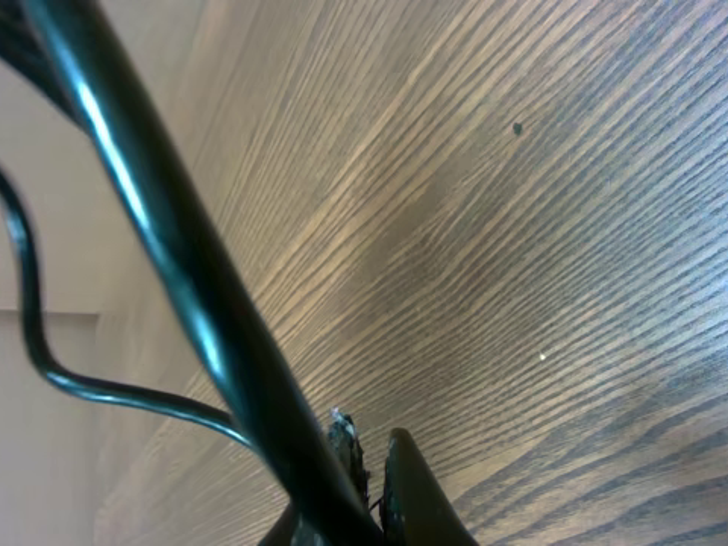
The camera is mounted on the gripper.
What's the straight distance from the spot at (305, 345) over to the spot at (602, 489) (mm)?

About 183 mm.

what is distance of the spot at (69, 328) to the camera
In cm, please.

Close to 103.4 cm.

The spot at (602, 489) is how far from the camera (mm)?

About 139 mm from the camera.

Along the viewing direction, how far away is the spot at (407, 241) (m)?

0.221 m or so.

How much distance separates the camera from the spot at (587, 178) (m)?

Its depth is about 0.150 m.

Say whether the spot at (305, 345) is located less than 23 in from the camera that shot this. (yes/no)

Yes.

